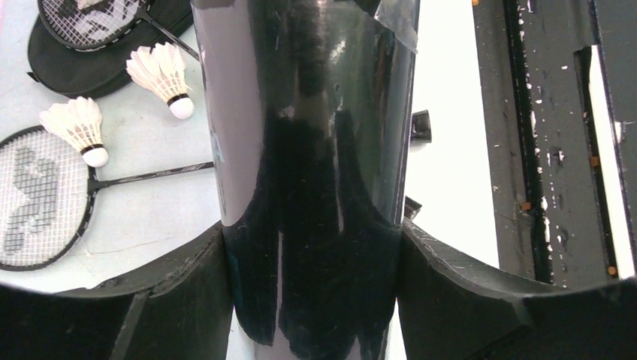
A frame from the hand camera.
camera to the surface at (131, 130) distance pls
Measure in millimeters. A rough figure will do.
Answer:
419 millimeters
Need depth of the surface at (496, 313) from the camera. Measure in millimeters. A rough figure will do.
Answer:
57 millimeters
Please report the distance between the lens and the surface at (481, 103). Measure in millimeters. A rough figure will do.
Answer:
313 millimeters
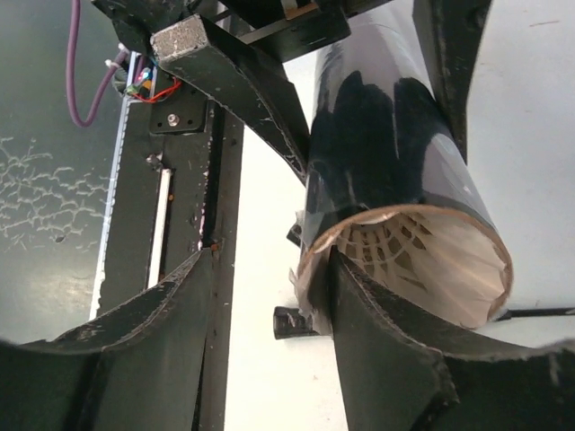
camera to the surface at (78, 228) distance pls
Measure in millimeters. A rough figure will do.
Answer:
456 millimeters
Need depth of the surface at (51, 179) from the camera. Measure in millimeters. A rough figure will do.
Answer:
484 millimeters
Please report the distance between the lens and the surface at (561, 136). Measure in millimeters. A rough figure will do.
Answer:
368 millimeters
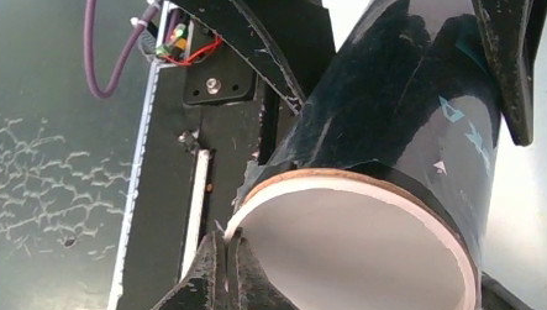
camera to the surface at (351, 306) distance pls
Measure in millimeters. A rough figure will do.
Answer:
151 millimeters
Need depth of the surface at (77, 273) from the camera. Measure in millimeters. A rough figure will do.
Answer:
471 millimeters
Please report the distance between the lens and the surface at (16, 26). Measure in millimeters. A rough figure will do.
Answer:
659 millimeters
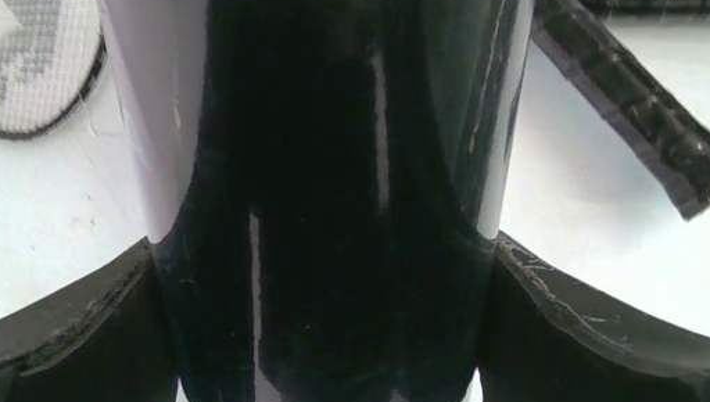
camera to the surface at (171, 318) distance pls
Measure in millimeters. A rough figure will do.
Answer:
114 millimeters
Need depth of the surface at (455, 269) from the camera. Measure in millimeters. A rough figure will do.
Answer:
96 millimeters
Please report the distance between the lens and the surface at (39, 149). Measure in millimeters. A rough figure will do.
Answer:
463 millimeters
